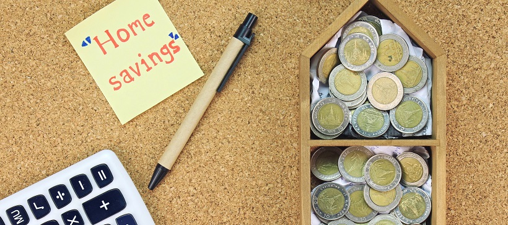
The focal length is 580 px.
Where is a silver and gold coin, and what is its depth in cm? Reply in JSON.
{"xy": [330, 201], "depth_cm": 39.5}
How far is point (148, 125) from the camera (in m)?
0.43
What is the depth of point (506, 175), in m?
0.43
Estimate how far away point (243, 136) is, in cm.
42.9
